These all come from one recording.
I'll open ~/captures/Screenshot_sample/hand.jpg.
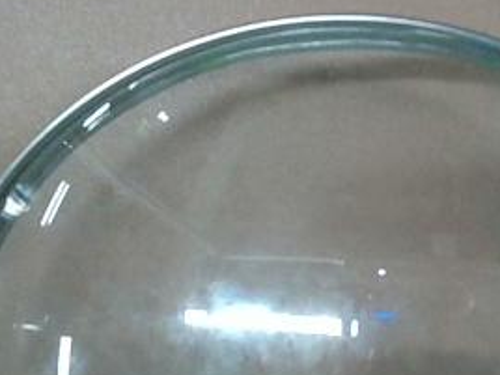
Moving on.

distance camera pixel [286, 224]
roughly 240 millimetres
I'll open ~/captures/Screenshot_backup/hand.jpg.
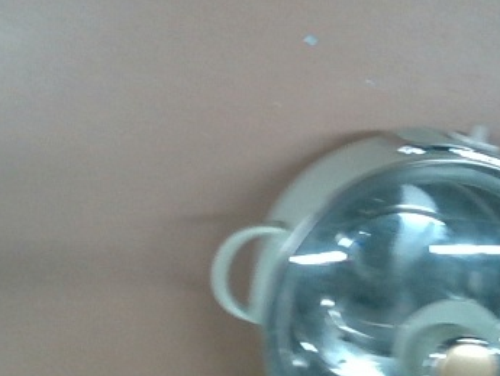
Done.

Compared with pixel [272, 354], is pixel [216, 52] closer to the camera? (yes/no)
no
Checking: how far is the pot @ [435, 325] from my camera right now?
roughly 340 millimetres
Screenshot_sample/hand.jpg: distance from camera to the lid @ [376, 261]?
roughly 235 millimetres
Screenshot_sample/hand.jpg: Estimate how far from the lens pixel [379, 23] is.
roughly 216 millimetres
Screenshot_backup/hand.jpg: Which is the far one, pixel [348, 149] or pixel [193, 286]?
pixel [193, 286]
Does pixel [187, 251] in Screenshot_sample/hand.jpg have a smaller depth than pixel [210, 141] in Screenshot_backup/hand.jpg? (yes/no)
yes
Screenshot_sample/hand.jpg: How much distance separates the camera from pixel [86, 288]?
roughly 252 millimetres
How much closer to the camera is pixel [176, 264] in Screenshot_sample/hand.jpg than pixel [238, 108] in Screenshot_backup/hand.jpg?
241 millimetres
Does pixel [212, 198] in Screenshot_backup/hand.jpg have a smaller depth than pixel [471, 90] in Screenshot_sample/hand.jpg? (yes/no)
no
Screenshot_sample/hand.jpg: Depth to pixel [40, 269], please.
roughly 251 millimetres
